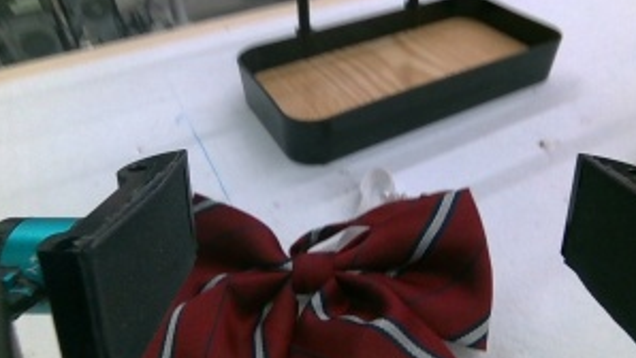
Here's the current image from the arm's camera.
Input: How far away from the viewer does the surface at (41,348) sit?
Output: 18 cm.
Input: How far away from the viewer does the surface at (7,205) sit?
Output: 24 cm.
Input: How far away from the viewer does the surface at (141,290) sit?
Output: 8 cm.
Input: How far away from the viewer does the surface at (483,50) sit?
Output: 32 cm.
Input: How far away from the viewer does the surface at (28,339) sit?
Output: 19 cm.
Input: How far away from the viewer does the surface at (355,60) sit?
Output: 32 cm.
